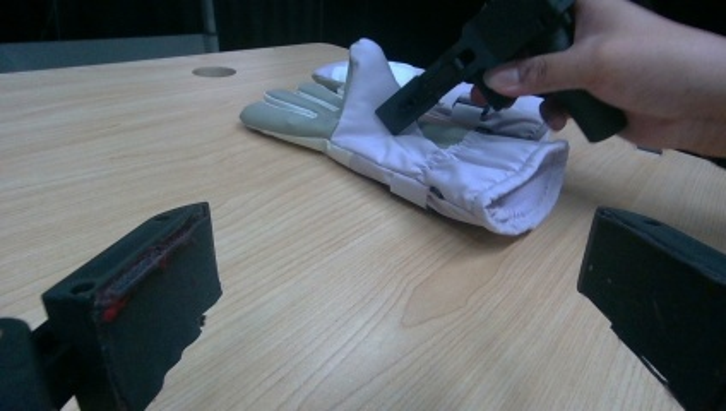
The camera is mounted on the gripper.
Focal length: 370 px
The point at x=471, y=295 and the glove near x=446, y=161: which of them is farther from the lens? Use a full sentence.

Between the point at x=471, y=295 and the glove near x=446, y=161, the greater distance from the camera belongs to the glove near x=446, y=161.

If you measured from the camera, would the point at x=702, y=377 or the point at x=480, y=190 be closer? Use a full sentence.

Between the point at x=702, y=377 and the point at x=480, y=190, the one that comes first in depth is the point at x=702, y=377.

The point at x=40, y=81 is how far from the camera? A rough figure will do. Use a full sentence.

The estimated depth of the point at x=40, y=81 from the camera is 368 millimeters.

